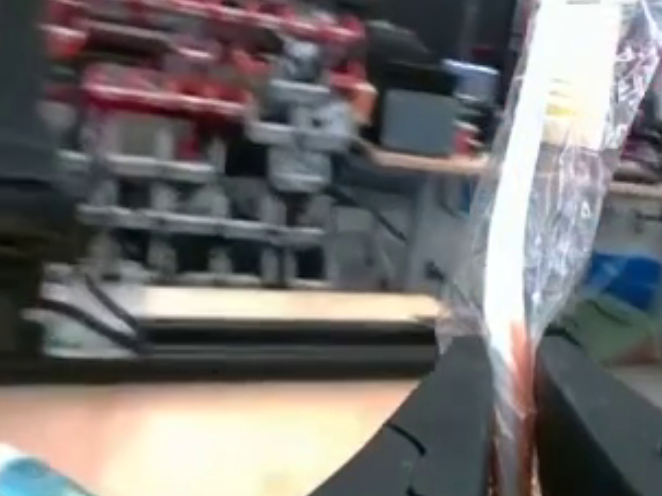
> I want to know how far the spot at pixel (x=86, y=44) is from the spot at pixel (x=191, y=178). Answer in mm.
Straight line: 442 mm.
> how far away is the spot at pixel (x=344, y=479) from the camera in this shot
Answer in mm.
64 mm from the camera.
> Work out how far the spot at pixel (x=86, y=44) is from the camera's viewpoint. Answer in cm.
Its depth is about 200.7 cm.
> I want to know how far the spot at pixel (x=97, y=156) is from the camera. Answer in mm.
2063 mm from the camera.
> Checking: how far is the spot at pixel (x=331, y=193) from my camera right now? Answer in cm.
Somewhere near 221.9 cm.
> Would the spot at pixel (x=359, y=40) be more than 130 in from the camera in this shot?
Nope
